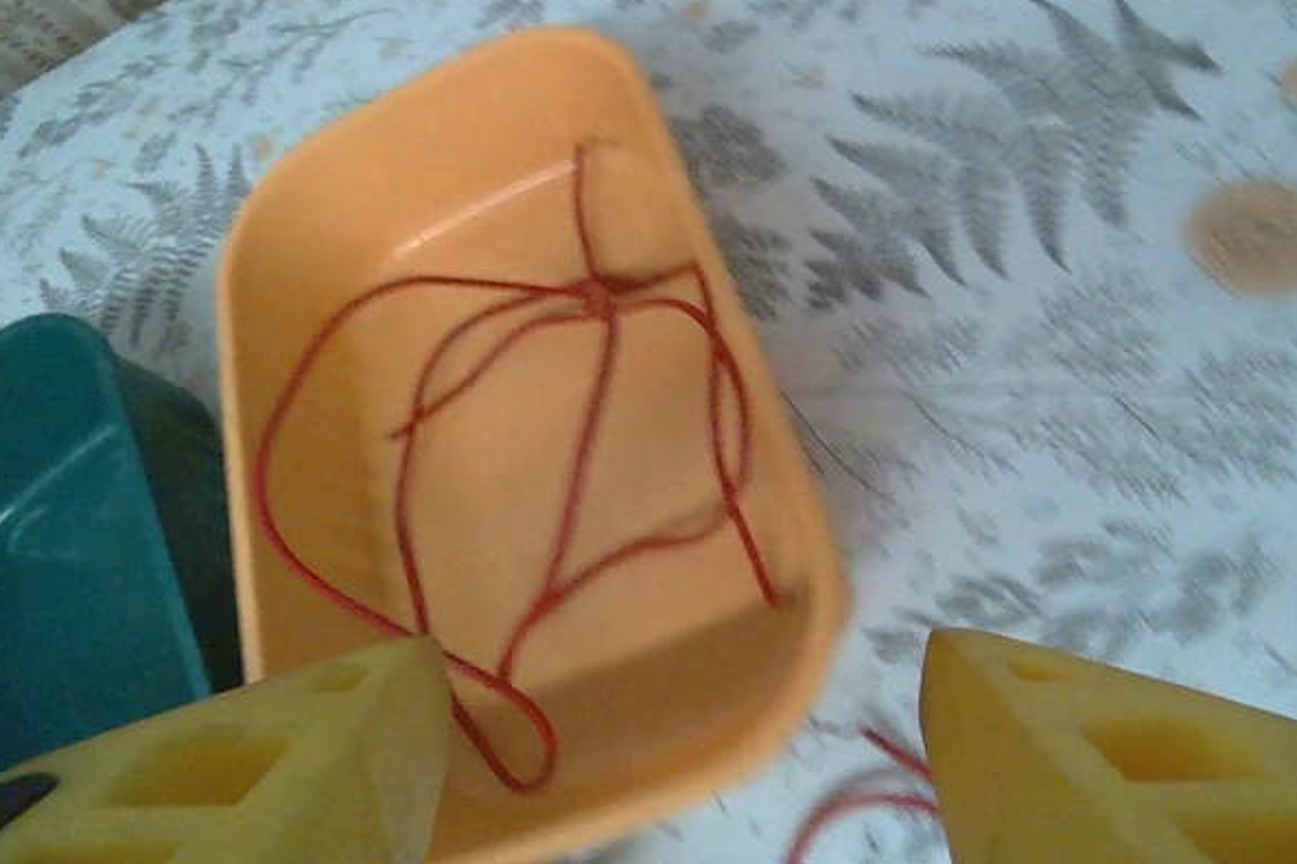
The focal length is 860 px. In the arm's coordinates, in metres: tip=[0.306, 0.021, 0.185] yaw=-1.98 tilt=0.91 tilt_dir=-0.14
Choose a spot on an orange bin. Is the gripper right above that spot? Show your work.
Orange bin: pixel (672, 679)
Spot straight below the gripper: (878, 709)
Error right in the image: about -0.060 m
Error up in the image: about 0.010 m
Image right, in the arm's axes = (cos(yaw), sin(yaw)) = (cos(-1.98), sin(-1.98)) = (-0.398, -0.917)
Image up, in the arm's axes = (-sin(yaw), cos(yaw)) = (0.917, -0.398)
Move = error right * image right + error up * image up = -0.060 * (-0.398, -0.917) + 0.010 * (0.917, -0.398) = (0.033, 0.051) m
New position = tip + move = (0.306, 0.021) + (0.033, 0.051) = (0.339, 0.072) m
Distance to move = sqrt(0.033^2 + 0.051^2) = 0.061 m
Lined up (within 0.02 m)? 0.061 >= 0.02, so no
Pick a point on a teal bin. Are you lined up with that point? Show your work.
Teal bin: pixel (103, 602)
Spot straight below the gripper: (878, 709)
Error right in the image: about -0.298 m
Error up in the image: about 0.045 m
Image right, in the arm's axes = (cos(yaw), sin(yaw)) = (cos(-1.98), sin(-1.98)) = (-0.398, -0.917)
Image up, in the arm's axes = (-sin(yaw), cos(yaw)) = (0.917, -0.398)
Move = error right * image right + error up * image up = -0.298 * (-0.398, -0.917) + 0.045 * (0.917, -0.398) = (0.160, 0.255) m
New position = tip + move = (0.306, 0.021) + (0.160, 0.255) = (0.466, 0.276) m
Distance to move = sqrt(0.160^2 + 0.255^2) = 0.301 m
Lined up (within 0.02 m)? 0.301 >= 0.02, so no
